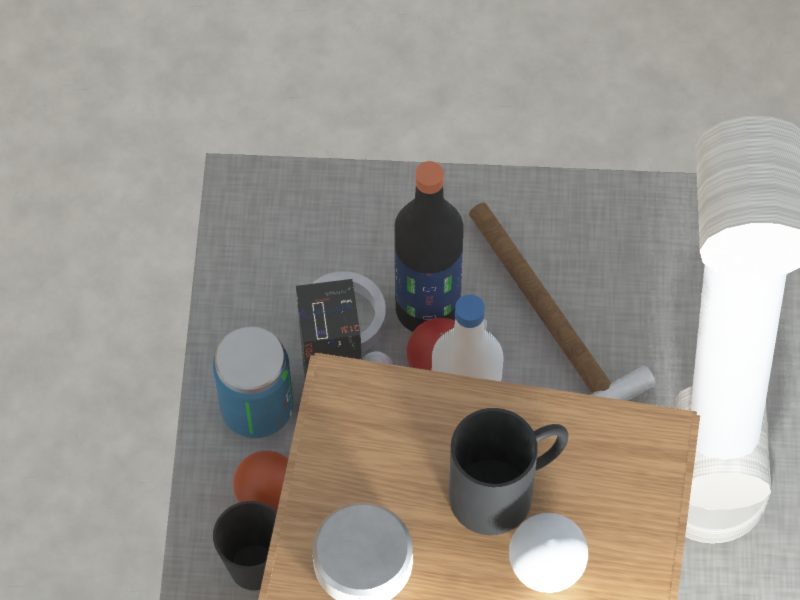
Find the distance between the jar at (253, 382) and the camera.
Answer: Roughly 2.54 m
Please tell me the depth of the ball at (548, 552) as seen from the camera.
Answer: Roughly 1.94 m
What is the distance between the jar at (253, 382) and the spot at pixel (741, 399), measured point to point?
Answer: Roughly 0.54 m
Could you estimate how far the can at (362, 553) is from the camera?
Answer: Roughly 1.98 m
